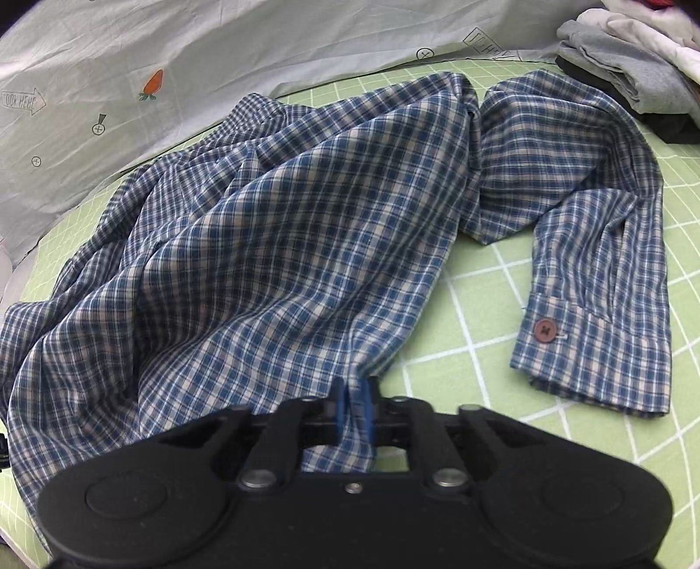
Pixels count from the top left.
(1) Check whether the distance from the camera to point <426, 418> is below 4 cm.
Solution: No.
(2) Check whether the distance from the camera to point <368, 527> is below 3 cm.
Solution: No.
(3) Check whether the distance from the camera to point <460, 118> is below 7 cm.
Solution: No.
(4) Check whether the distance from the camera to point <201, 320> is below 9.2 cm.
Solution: No.
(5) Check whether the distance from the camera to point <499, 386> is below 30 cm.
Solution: Yes.
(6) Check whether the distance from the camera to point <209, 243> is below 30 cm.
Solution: Yes.
